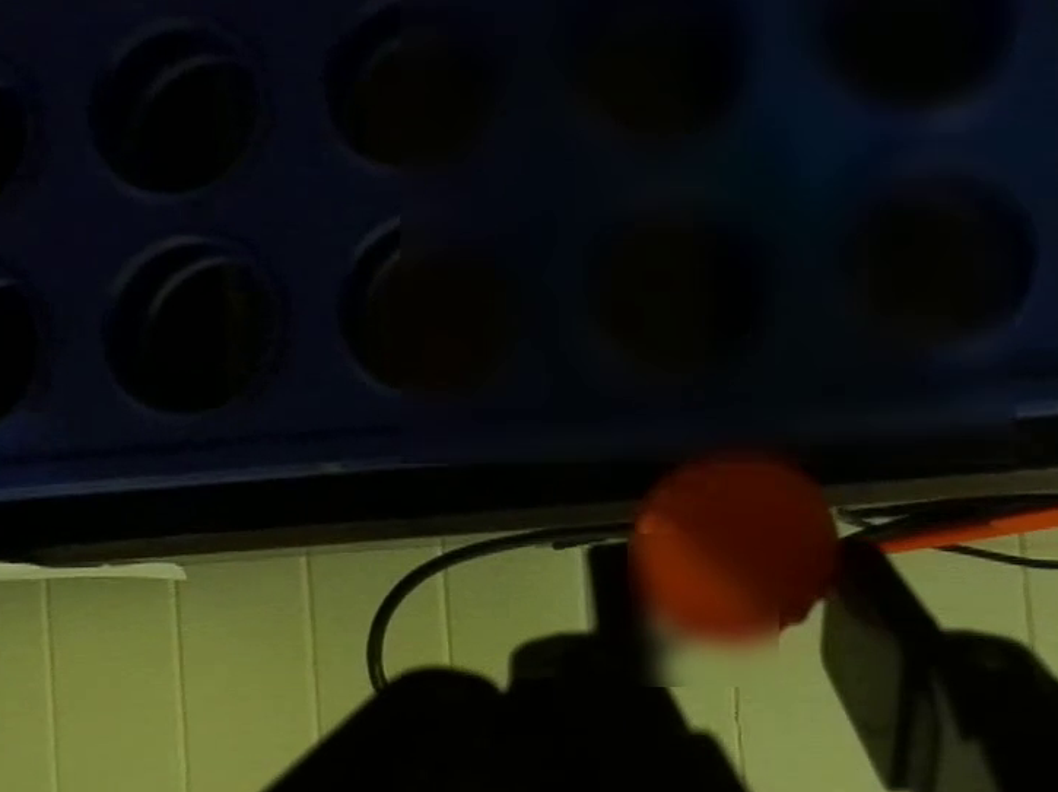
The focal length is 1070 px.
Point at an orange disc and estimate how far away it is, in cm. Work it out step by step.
Pixel: (733, 530)
Opposite edges: (631, 549), (836, 549)
Size in the image = 836 - 631 = 205 px
True size: about 2.9 cm
Distance = focal length * true size / size in the image = 1070 * 2.9 / 205 = 15.1 cm
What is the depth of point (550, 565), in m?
0.606
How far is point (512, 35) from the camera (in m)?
0.148
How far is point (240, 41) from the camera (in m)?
0.152
